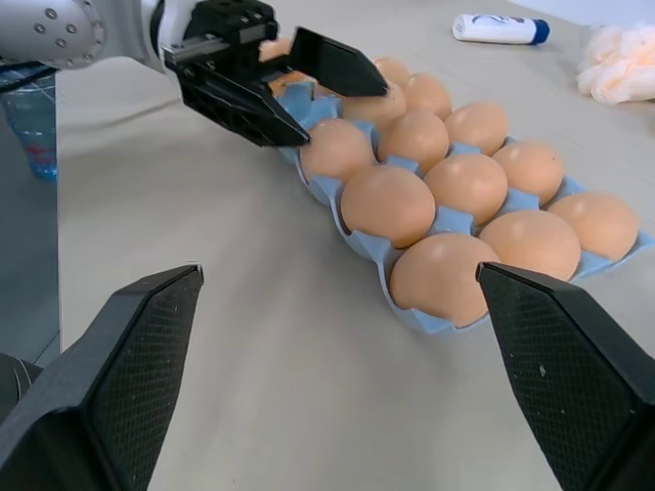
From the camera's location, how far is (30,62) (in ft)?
0.896

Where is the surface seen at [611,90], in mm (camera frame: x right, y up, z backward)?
(300, 156, -415)

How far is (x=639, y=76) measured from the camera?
0.407 metres

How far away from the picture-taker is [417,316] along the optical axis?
0.573 ft

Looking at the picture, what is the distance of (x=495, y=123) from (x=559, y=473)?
243mm

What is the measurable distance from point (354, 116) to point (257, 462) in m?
0.217

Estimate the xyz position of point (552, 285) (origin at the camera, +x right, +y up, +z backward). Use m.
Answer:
(0.045, -0.009, -0.078)

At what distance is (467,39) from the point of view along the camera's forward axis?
542 mm

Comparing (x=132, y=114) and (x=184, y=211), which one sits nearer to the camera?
(x=184, y=211)

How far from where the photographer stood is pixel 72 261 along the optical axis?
211 mm

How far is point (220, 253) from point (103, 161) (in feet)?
0.426

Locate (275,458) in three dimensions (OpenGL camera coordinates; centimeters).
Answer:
(-1.6, -7.9, -14.6)

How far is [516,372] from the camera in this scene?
0.086m

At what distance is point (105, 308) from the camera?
0.070 metres

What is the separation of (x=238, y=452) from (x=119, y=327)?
0.104 m

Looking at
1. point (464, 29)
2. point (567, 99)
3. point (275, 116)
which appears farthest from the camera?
point (464, 29)

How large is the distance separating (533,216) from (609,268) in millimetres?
52

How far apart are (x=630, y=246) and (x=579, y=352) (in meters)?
0.177

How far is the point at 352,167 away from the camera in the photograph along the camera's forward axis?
0.229m

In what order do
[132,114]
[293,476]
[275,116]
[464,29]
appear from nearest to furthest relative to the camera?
[293,476], [275,116], [132,114], [464,29]

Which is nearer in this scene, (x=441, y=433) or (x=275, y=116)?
(x=441, y=433)

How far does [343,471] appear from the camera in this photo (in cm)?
14.4

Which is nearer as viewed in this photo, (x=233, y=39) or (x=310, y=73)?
(x=233, y=39)
